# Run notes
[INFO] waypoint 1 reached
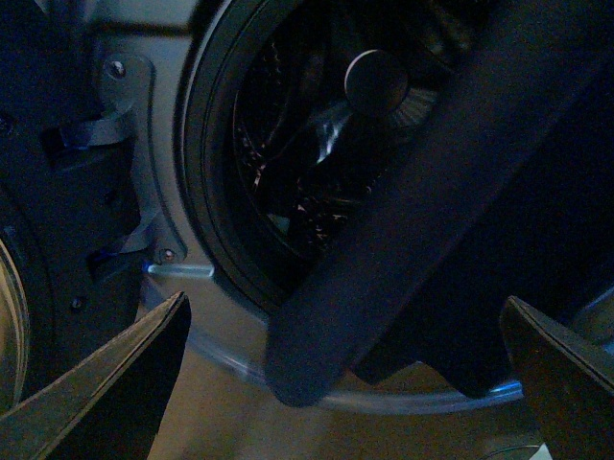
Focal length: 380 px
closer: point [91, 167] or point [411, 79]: point [91, 167]
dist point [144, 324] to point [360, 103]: 65.1 cm
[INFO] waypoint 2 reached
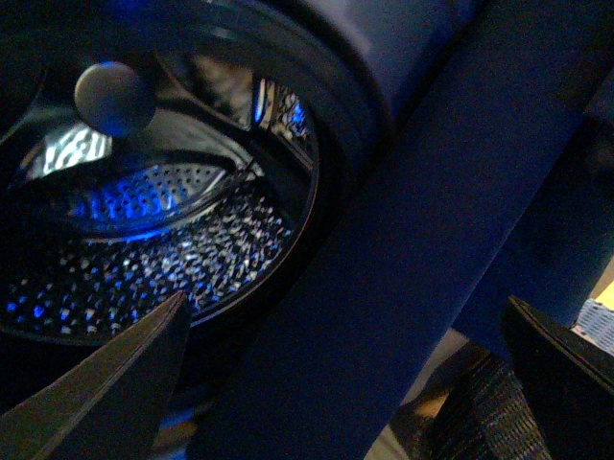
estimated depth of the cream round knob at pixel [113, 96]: 55.1 cm
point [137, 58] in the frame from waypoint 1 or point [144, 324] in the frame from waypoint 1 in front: point [144, 324] in the frame from waypoint 1
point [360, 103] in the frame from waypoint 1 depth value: 66.8 cm
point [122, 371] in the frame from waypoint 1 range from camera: 6.9 cm
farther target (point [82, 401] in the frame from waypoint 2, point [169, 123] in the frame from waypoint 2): point [169, 123] in the frame from waypoint 2
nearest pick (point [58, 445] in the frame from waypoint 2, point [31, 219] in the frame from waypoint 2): point [58, 445] in the frame from waypoint 2
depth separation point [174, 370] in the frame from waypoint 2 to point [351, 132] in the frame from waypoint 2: 19.1 cm
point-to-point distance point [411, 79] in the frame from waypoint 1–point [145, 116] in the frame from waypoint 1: 53.1 cm
